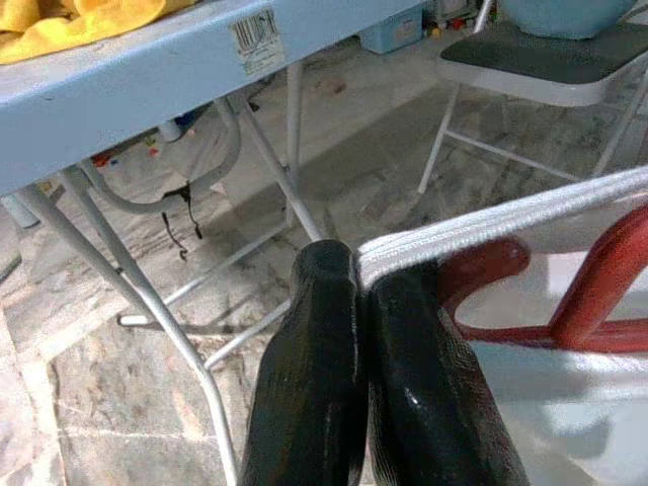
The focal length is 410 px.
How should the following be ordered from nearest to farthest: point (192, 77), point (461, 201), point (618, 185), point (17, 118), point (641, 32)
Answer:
point (618, 185), point (17, 118), point (192, 77), point (641, 32), point (461, 201)

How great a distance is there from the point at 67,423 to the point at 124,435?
166mm

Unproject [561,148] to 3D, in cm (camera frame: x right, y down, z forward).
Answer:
(76.1, -30.7, 129.7)

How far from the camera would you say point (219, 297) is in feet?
3.663

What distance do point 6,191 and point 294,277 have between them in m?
0.221

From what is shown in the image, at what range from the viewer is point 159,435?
0.878m

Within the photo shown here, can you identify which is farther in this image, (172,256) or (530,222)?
(172,256)

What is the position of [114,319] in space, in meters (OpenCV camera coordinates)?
(-0.595, 0.215, 1.147)

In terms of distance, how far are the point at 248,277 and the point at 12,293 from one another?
2.731ft

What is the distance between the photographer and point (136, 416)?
3.021 ft

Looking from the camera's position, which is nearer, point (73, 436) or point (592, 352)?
point (592, 352)

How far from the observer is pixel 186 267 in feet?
4.064

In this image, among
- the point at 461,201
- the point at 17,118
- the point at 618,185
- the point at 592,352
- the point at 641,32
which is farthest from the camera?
the point at 461,201

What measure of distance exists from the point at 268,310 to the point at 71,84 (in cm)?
87.1

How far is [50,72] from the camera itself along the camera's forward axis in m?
0.235

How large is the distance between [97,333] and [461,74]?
3.784ft

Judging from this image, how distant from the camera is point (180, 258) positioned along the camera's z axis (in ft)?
4.170

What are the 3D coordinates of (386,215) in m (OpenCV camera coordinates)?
(0.183, -0.086, 1.227)

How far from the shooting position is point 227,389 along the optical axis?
921 millimetres

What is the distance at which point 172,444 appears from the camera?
2.815 feet

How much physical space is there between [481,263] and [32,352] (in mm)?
1372

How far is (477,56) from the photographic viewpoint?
920 millimetres

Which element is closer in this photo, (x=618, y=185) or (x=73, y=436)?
(x=618, y=185)
